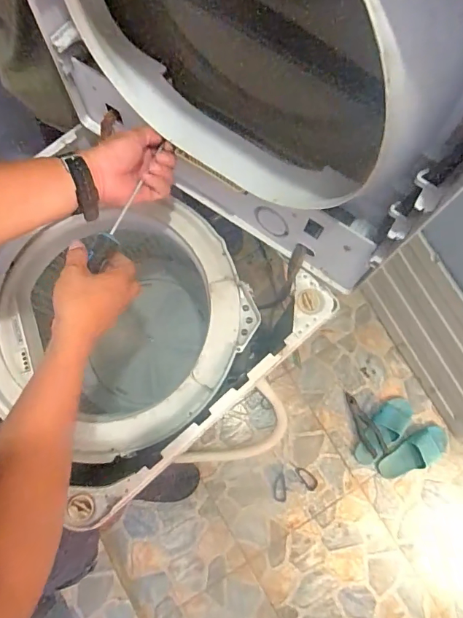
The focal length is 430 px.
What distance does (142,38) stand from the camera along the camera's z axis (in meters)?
0.540

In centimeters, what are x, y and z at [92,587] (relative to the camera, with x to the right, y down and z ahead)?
(-38.4, 76.6, 117.6)

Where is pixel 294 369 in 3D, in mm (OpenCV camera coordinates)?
(213, 204, 1435)

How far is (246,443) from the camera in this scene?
52.69 inches

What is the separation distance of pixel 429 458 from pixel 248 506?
0.558 meters

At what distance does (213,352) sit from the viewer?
0.672 m

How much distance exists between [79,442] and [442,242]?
3.026ft

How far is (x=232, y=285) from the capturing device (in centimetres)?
69.1

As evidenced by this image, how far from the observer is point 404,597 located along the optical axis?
1244 mm

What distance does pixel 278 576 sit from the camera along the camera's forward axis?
4.122 ft

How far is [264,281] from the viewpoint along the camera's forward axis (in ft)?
4.848

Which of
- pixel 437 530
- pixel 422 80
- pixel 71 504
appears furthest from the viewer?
pixel 437 530

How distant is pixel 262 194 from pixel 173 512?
1.085 meters

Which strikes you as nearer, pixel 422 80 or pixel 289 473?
pixel 422 80

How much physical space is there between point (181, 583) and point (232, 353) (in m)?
0.945

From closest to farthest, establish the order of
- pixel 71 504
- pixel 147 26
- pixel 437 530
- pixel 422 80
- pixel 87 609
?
pixel 422 80 < pixel 147 26 < pixel 71 504 < pixel 87 609 < pixel 437 530

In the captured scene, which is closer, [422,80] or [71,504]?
[422,80]

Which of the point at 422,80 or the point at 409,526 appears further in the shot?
the point at 409,526

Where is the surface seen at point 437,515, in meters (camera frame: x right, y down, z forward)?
(0.626, 0.629, 1.307)

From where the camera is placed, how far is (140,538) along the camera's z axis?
1.279m

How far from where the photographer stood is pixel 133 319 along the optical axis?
3.570 ft

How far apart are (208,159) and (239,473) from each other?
3.384 feet

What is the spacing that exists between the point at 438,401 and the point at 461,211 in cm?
61.2
